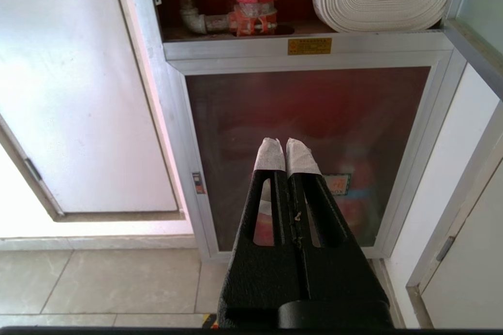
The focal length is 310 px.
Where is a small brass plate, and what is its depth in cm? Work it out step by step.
Location: (309, 46)
Edge pixels: (287, 47), (330, 45)
Size in the image = √((330 - 287)² + (47 - 45)²) = 43 px
True size ≈ 9.3 cm
Distance = focal length · true size / size in the image = 310 · 9.3 / 43 = 67.0 cm
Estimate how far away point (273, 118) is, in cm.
79.0
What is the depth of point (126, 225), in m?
1.361
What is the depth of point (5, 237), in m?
1.421
